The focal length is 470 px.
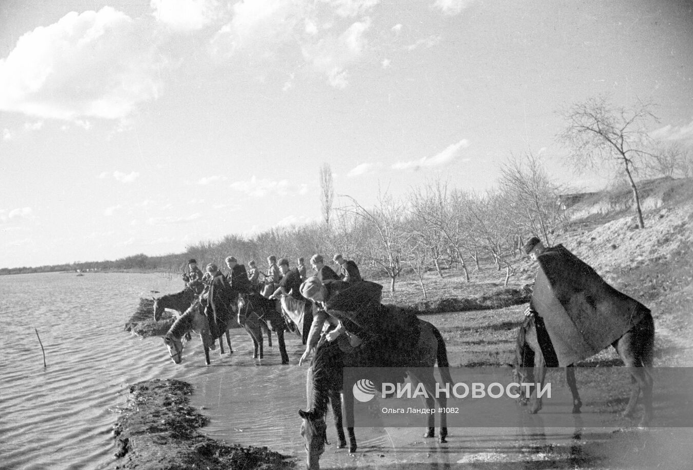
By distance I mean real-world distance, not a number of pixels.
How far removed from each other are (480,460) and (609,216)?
27041 millimetres

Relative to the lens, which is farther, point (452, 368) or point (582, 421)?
point (452, 368)

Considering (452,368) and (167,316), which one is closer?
(452,368)

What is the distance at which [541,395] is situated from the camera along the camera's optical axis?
5.66 m

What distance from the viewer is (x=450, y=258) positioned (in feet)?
96.6

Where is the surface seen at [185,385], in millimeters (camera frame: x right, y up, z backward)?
(-2878, -2700, -8404)

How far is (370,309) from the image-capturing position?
5.20 metres

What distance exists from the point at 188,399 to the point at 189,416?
1142 mm

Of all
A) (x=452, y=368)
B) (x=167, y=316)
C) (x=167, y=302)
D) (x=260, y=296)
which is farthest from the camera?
(x=167, y=316)

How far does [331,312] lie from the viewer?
201 inches

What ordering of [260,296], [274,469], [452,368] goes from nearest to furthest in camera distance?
[274,469]
[452,368]
[260,296]

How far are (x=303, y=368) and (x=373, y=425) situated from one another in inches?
147

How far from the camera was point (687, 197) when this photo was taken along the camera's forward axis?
15.1 meters

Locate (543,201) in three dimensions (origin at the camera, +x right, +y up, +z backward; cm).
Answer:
(1005, 171, -2418)

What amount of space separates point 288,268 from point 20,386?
5767 millimetres

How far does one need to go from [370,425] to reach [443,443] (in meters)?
1.10

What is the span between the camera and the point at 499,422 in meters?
5.43

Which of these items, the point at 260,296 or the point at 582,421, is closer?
the point at 582,421

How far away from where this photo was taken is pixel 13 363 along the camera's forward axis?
11.6 m

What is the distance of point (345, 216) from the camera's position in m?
29.1

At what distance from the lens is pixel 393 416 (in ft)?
19.5

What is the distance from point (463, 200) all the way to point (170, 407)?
27238mm

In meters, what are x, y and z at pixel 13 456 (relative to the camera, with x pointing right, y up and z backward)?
(-4.01, -2.68, -5.65)
